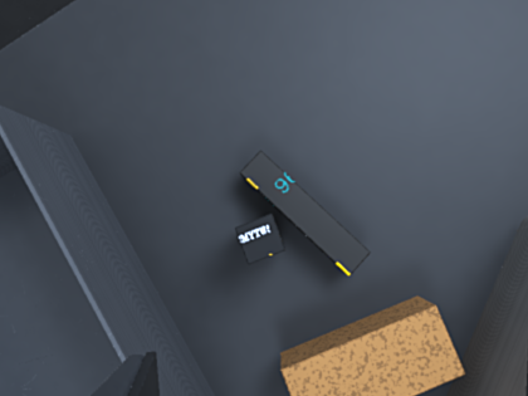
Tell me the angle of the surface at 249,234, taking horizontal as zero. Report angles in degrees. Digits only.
0
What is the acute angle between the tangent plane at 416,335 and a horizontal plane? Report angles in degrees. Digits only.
0
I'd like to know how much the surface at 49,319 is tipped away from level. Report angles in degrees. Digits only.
0
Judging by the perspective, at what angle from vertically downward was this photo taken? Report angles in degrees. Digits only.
3
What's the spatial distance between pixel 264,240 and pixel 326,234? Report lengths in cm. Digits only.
6
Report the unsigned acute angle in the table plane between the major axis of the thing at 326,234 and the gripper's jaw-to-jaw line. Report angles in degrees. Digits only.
45
